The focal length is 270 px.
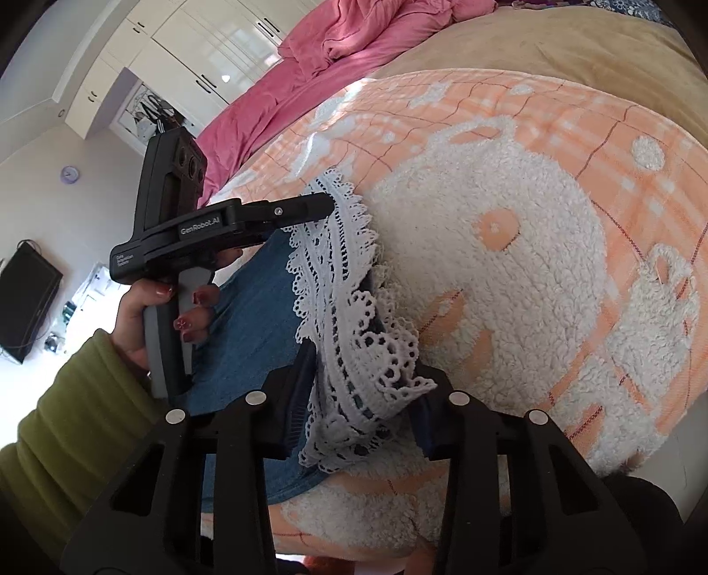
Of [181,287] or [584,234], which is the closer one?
[584,234]

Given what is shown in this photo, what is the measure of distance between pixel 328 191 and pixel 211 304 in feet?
0.385

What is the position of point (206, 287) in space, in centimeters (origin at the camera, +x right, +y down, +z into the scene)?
(-10.0, 0.4, 16.8)

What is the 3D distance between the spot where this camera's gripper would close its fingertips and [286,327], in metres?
0.055

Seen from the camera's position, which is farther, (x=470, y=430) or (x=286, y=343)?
(x=286, y=343)

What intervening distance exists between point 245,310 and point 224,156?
771 millimetres

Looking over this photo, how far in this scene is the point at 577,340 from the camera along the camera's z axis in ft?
0.241

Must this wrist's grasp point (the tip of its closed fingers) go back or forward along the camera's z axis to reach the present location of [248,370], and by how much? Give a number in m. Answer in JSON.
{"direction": "forward", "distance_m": 0.037}

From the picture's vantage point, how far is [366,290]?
0.117 meters

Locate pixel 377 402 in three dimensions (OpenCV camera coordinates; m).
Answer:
(0.008, 0.038, 0.081)

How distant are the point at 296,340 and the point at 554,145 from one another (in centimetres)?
19.7

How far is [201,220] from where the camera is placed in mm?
135

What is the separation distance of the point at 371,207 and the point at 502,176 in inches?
3.81

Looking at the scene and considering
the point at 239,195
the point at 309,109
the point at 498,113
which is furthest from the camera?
the point at 309,109

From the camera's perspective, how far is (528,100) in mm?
149

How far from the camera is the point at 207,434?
0.061 m

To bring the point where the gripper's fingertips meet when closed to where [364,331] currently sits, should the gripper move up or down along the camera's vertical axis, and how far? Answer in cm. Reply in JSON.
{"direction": "up", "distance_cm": 1.9}

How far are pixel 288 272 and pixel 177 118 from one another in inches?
139.24

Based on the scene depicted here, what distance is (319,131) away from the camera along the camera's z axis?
39.3cm

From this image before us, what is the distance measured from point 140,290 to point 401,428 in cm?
18.3

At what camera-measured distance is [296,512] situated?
111 millimetres

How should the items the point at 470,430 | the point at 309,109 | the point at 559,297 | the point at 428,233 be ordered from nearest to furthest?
the point at 470,430
the point at 559,297
the point at 428,233
the point at 309,109

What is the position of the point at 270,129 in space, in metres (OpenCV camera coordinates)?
(-0.245, -0.451, 0.691)

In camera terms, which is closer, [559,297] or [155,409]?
[559,297]

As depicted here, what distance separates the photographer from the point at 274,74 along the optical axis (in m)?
0.676

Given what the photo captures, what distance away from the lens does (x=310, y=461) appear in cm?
10.4

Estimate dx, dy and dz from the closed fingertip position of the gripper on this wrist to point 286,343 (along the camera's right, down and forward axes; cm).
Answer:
(-4.1, 0.0, 2.9)
